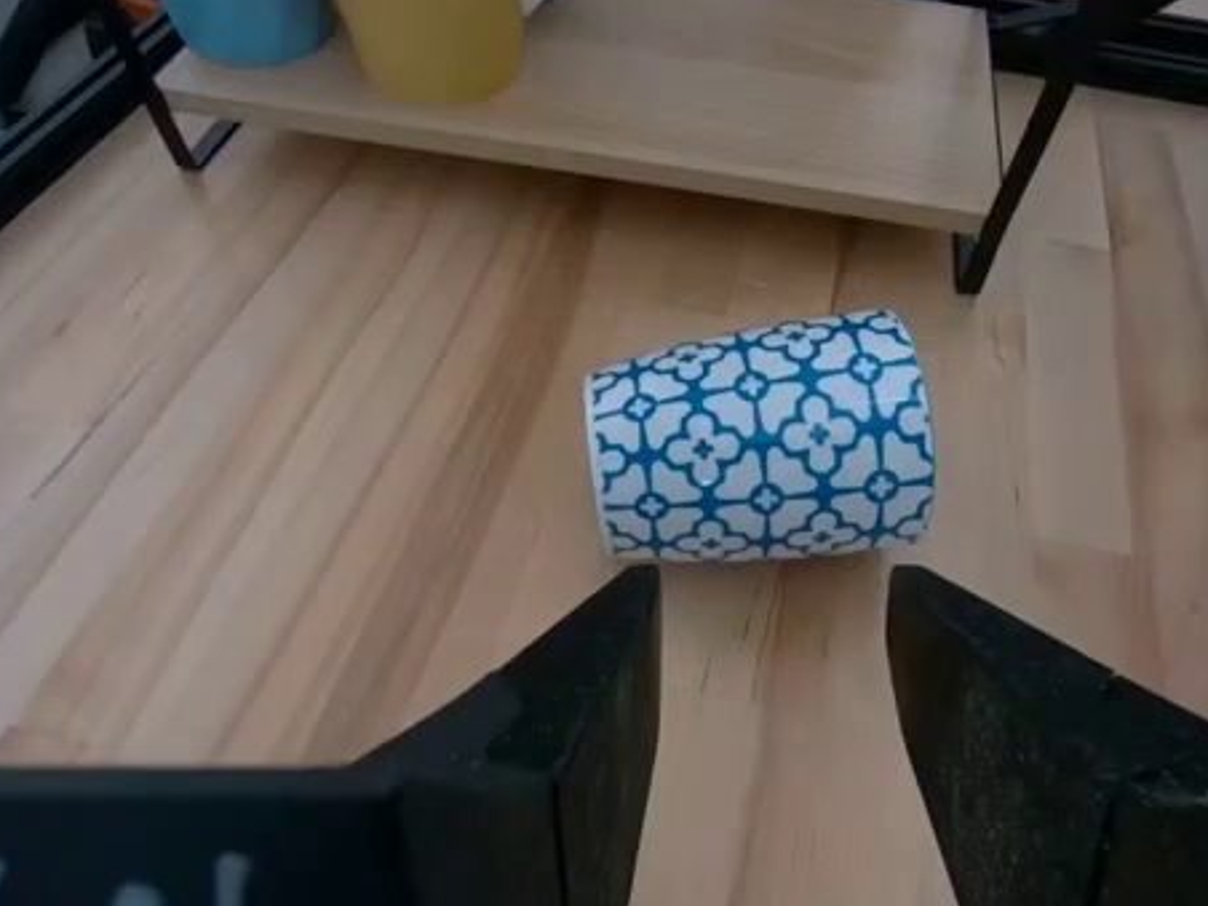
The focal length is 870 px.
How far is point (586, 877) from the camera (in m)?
0.067
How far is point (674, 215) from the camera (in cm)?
44.2
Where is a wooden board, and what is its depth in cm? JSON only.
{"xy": [795, 94], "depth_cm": 43.6}
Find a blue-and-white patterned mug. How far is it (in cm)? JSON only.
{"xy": [760, 428], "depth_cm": 26.5}
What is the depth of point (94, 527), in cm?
31.2
